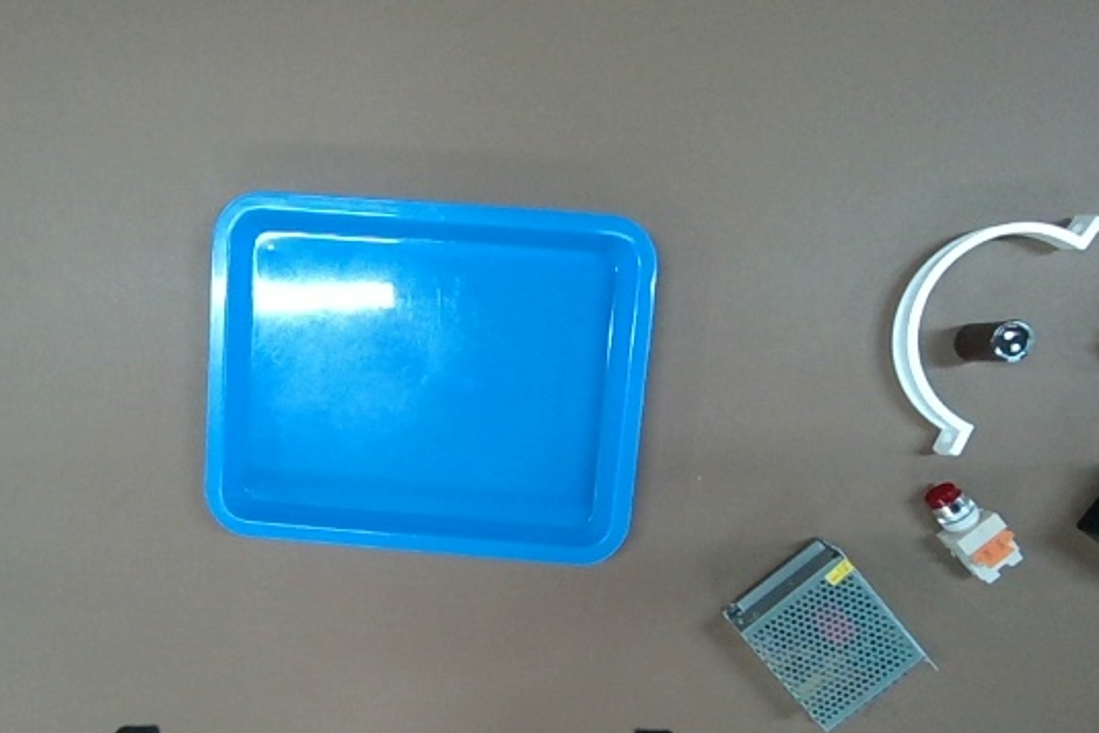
For the blue tray, the width is 13 inches.
From the viewpoint of this photo, the white curved bracket is 24 inches away.
The camera sees the blue tray at a depth of 25 inches.
The capacitor is at a depth of 23 inches.
